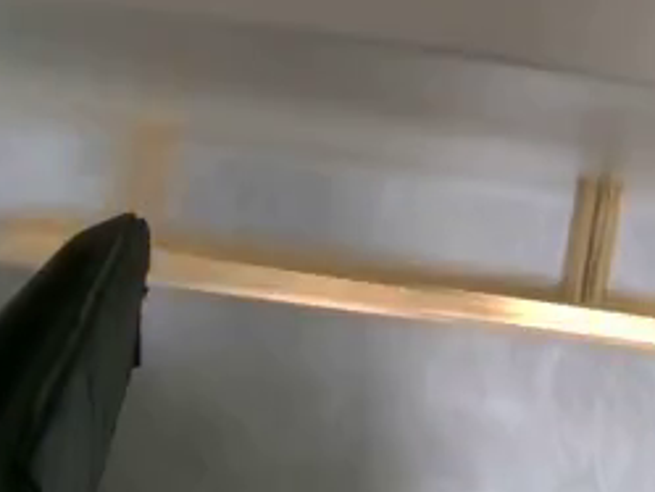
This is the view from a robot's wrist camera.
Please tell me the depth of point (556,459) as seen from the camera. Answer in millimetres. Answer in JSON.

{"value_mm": 605}

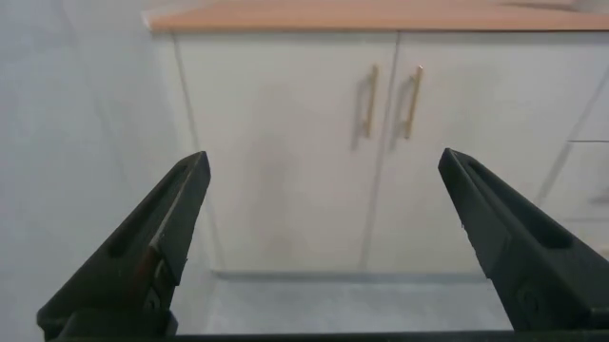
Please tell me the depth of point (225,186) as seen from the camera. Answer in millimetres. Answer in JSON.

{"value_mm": 731}

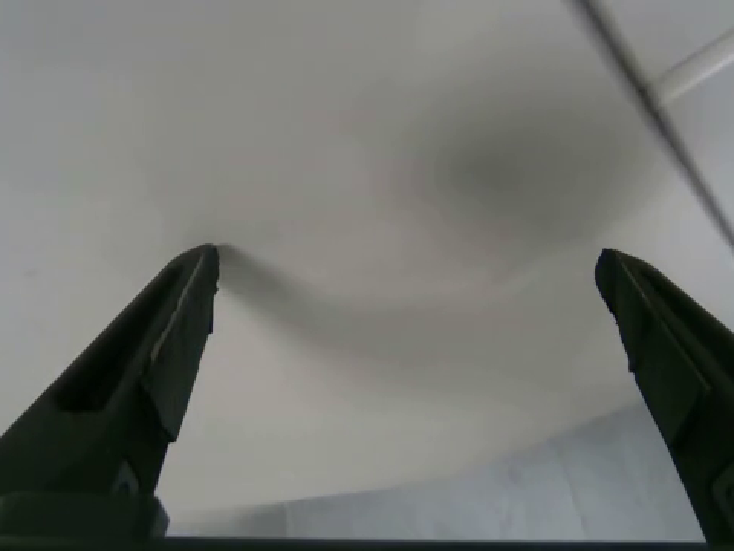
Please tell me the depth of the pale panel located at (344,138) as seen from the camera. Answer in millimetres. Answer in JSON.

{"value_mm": 138}

